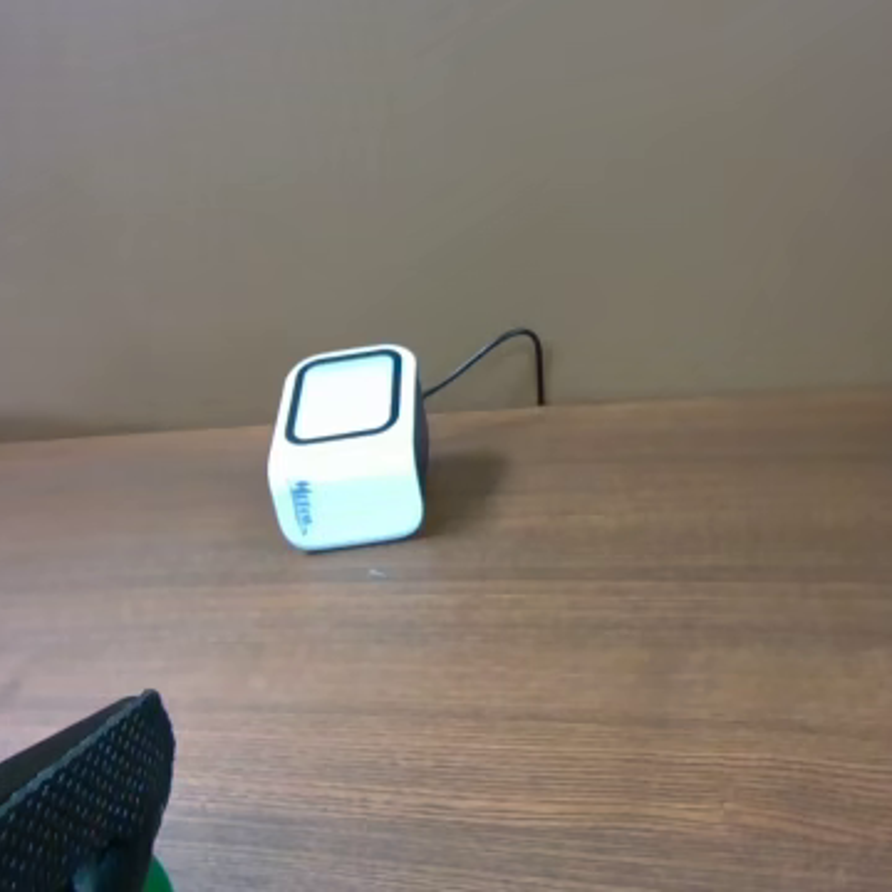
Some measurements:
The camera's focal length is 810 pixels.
Query: State the lateral offset of the white barcode scanner located at x=348, y=457 with respect to the gripper tips. (Unit: m) No need to be exact.
Result: left 0.13
Query: What's the camera's distance to the white barcode scanner located at x=348, y=457? (Unit: m) No need to be exact. Digits only.
Result: 0.47
